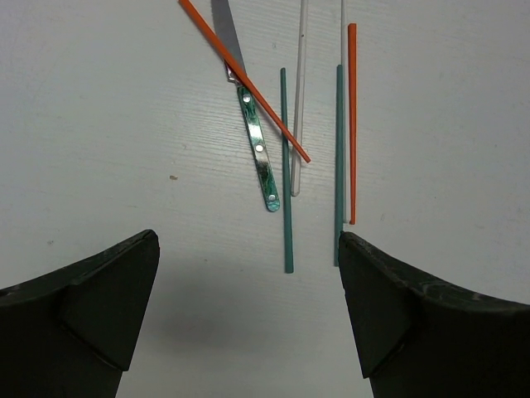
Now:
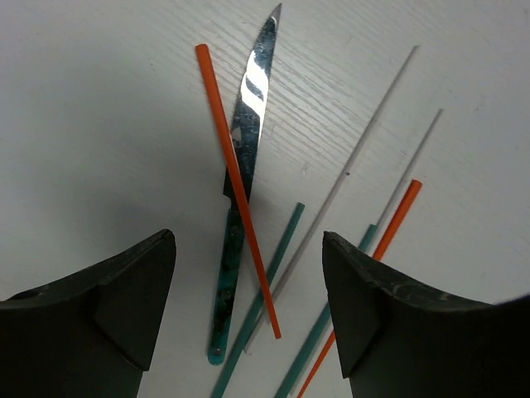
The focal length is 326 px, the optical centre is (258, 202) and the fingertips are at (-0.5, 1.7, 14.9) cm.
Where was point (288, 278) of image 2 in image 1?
[298, 120]
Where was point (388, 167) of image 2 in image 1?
[328, 23]
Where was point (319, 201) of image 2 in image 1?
[293, 62]
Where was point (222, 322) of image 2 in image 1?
[265, 171]
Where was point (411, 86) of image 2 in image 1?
out of view
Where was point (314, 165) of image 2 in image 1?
[279, 40]
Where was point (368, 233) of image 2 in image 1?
[338, 71]
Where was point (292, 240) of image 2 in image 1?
[288, 94]
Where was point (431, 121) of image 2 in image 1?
out of view
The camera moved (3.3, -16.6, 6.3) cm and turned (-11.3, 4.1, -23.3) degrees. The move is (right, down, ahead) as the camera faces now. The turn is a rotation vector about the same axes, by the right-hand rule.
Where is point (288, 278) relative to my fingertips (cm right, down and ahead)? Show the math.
Match in image 1: (298, 120)
Lens distortion: small
Corrected for the turn = (298, 120) rotated by (11.3, -4.1, 23.3) degrees = (321, 70)
Disparity in y = 70 - 278 = -208 px
Pixels from centre = 70 - 202 = -132 px
Depth = (focal length * move down - pixels from centre * move ahead) / disparity = (326 * (-16.6) - (-132) * 6.3) / (-208) = (-5411.6 - (-831.6)) / (-208) = -4580 / (-208) = 22.0 cm
Right of the camera = (x - centre x) * depth / focal length = (288 - 258) * 22.0 / 326 = 2.0 cm
Down from the camera = (y - centre y) * depth / focal length = (278 - 202) * 22.0 / 326 = 5.1 cm
From the fingertips = (right, down, depth) - fingertips = (2.0, 5.1, 22.0) - (-0.5, 1.7, 14.9) = (2.5, 3.4, 7.1) cm
Between the fingers? no
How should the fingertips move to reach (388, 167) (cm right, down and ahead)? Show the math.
Match in image 1: (328, 23)
Lens distortion: small
Corrected for the turn = (328, 23) rotated by (11.3, -4.1, 23.3) degrees = (397, -20)
Disparity in y = -20 - 167 = -187 px
Pixels from centre = -20 - 202 = -222 px
Depth = (focal length * move down - pixels from centre * move ahead) / disparity = (326 * (-16.6) - (-222) * 6.3) / (-187) = (-5411.6 - (-1398.6)) / (-187) = -4013 / (-187) = 21.5 cm
Right of the camera = (x - centre x) * depth / focal length = (388 - 258) * 21.5 / 326 = 8.6 cm
Down from the camera = (y - centre y) * depth / focal length = (167 - 202) * 21.5 / 326 = -2.3 cm
From the fingertips = (right, down, depth) - fingertips = (8.6, -2.3, 21.5) - (-0.5, 1.7, 14.9) = (9.1, -4.0, 6.6) cm
Between the fingers? no
